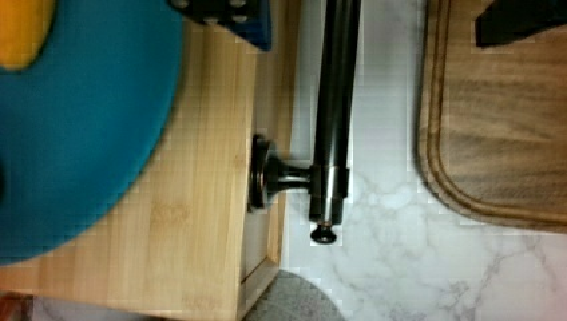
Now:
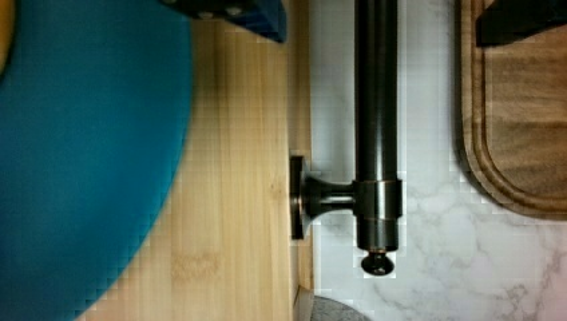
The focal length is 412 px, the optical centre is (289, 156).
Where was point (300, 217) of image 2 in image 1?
[260, 188]
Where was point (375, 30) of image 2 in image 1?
[338, 43]
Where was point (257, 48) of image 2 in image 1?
[236, 47]
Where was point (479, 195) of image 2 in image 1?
[430, 196]
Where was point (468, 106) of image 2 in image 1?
[425, 118]
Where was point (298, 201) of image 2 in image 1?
[260, 176]
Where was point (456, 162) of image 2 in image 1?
[414, 166]
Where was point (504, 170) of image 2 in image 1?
[453, 176]
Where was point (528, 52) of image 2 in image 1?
[483, 75]
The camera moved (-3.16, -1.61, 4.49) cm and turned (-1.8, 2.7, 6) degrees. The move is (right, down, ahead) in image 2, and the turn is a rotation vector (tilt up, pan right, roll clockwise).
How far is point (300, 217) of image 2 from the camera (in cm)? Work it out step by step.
Same point in image 1: (260, 188)
Lens distortion: small
With the camera's turn undone = (260, 188) rotated by (1.8, -2.7, -6) degrees = (243, 179)
Disparity in x = 243 − 300 = -57 px
Pixels from centre = 243 − 289 = -46 px
Depth = (focal length × move right − pixels from centre × move ahead) / disparity = (412 × (-3.16) − (-46) × 4.49) / (-57) = (-1301.92 − (-206.54)) / (-57) = -1095.38 / (-57) = 19.2 cm
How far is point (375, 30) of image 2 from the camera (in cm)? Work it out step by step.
Same point in image 1: (338, 43)
Lens distortion: small
With the camera's turn undone = (338, 43) rotated by (1.8, -2.7, -6) degrees = (306, 26)
Disparity in x = 306 − 375 = -69 px
Pixels from centre = 306 − 289 = 17 px
Depth = (focal length × move right − pixels from centre × move ahead) / disparity = (412 × (-3.16) − 17 × 4.49) / (-69) = (-1301.92 − 76.33) / (-69) = -1378.25 / (-69) = 20.0 cm
